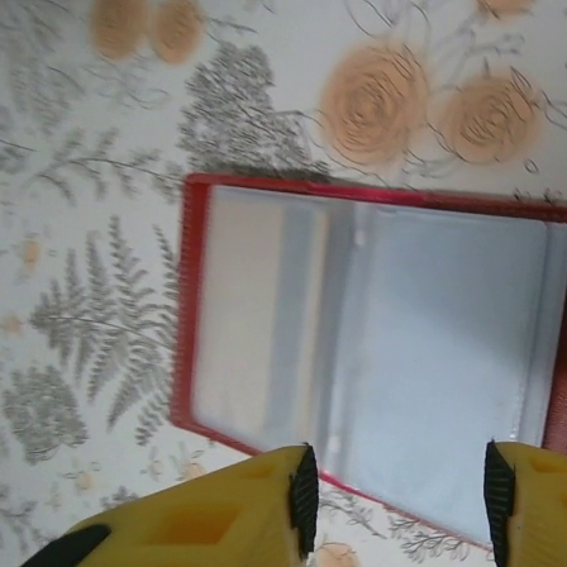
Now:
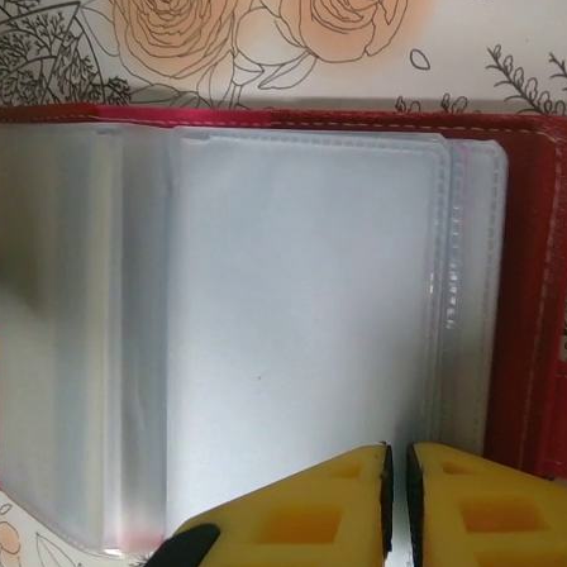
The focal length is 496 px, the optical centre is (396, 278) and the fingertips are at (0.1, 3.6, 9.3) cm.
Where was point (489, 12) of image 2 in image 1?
out of view
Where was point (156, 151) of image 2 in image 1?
[353, 217]
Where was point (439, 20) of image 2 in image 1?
[545, 143]
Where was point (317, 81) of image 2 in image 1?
[461, 174]
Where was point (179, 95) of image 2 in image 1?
[364, 175]
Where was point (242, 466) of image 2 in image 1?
[392, 423]
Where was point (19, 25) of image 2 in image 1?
[255, 123]
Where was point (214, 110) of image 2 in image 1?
[390, 190]
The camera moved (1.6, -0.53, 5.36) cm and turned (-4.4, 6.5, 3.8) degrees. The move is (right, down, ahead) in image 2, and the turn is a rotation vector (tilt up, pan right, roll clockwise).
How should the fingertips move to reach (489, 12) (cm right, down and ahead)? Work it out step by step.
Match in image 1: out of view, so can't triangulate
Depth ≈ 8.6 cm
Right of the camera = (x - centre x) · depth / focal length = (489 - 396) · 8.6 / 496 = 1.6 cm
Down from the camera = (y - centre y) · depth / focal length = (12 - 278) · 8.6 / 496 = -4.6 cm
Offset = (right, down, depth) - fingertips = (1.6, -4.6, 8.6) - (0.1, 3.6, 9.3) = (1.5, -8.2, -0.7) cm
Between the fingers? no
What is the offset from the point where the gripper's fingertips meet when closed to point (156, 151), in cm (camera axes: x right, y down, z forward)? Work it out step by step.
Match in image 1: (353, 217)
Lens distortion: small
Without the rotation = (353, 217) rotated by (4.4, -6.5, -3.8) degrees = (289, 181)
Disparity in x = 289 - 156 = 133 px
Pixels from centre = 289 - 396 = -107 px
Depth = (focal length · move right - pixels from centre · move ahead) / disparity = (496 · 1.6 - (-107) · 5.36) / 133 = (793.6 - (-573.52)) / 133 = 1367.12 / 133 = 10.3 cm
Right of the camera = (x - centre x) · depth / focal length = (156 - 396) · 10.3 / 496 = -5.0 cm
Down from the camera = (y - centre y) · depth / focal length = (151 - 278) · 10.3 / 496 = -2.6 cm
Offset = (right, down, depth) - fingertips = (-5.0, -2.6, 10.3) - (0.1, 3.6, 9.3) = (-5.1, -6.2, 1.0) cm
Between the fingers? no
